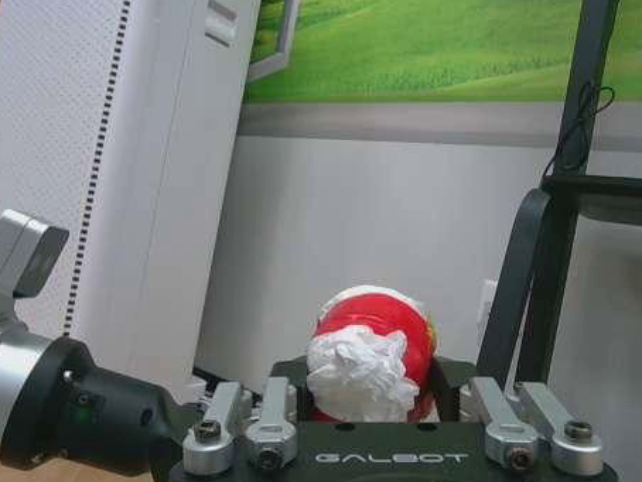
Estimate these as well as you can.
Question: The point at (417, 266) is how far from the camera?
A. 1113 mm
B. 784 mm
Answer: A

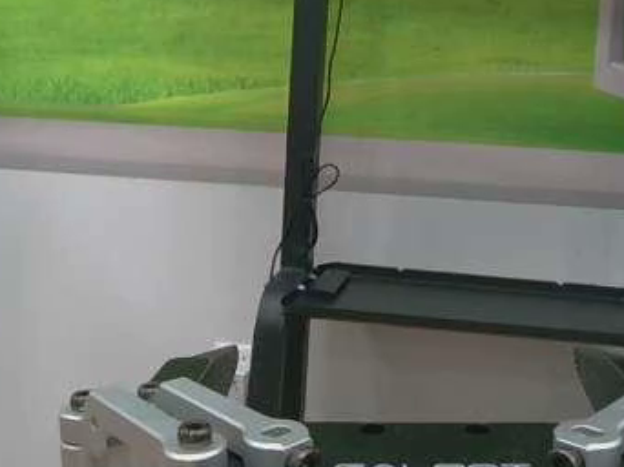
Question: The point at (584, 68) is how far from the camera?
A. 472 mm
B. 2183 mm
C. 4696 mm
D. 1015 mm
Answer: D

